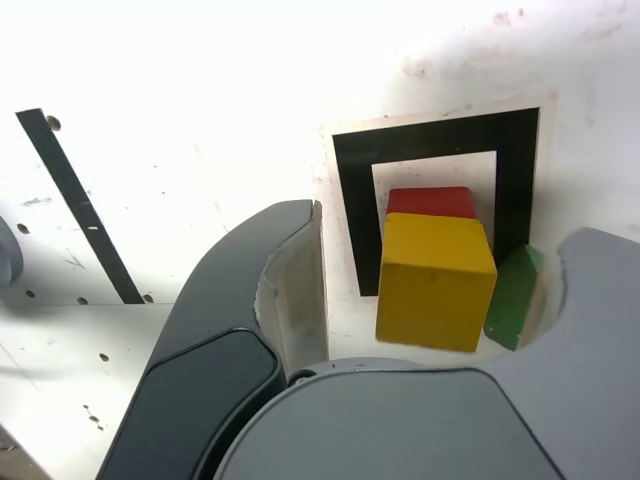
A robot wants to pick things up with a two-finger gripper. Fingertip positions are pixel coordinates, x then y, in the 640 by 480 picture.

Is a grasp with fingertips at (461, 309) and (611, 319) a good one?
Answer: No

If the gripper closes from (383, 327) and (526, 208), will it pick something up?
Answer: Yes

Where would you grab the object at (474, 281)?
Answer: [[357, 259], [501, 270]]

